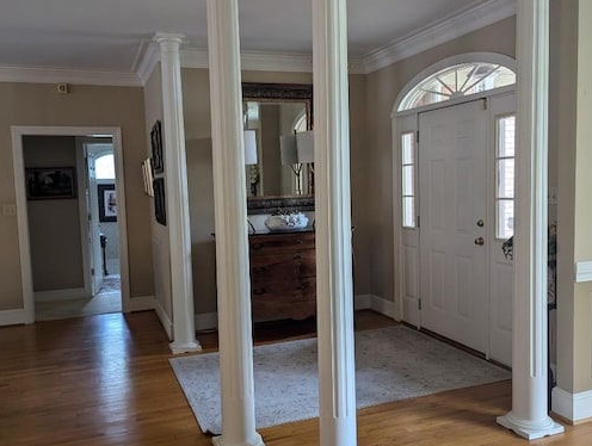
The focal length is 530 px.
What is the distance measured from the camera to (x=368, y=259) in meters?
5.48

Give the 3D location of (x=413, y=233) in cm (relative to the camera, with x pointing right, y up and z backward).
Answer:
(105, -9, -481)

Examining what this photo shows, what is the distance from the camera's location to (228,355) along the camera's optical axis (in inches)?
101

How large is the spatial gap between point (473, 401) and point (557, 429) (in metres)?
0.53

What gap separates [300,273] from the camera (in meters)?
4.66

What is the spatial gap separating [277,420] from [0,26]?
330cm

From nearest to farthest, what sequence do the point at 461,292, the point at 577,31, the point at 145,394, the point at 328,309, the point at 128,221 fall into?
1. the point at 328,309
2. the point at 577,31
3. the point at 145,394
4. the point at 461,292
5. the point at 128,221

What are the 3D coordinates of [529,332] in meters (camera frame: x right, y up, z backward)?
(1.21, -0.57, -2.79)

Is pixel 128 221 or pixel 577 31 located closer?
pixel 577 31

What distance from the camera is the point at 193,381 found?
143 inches

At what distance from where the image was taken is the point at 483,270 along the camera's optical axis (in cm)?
397

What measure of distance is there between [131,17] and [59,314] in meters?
3.54

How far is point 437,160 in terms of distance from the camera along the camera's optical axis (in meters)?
4.42

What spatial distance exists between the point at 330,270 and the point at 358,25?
2.48 metres

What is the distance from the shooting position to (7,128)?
5.16 m

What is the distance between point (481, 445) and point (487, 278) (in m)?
1.48

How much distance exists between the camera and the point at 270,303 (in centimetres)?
458

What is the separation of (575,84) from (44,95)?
468cm

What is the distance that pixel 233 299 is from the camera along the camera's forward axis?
8.30ft

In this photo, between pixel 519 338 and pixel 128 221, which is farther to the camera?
pixel 128 221

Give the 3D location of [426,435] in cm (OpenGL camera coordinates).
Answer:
(69, -113, -283)

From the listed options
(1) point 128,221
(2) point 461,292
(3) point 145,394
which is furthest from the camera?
(1) point 128,221
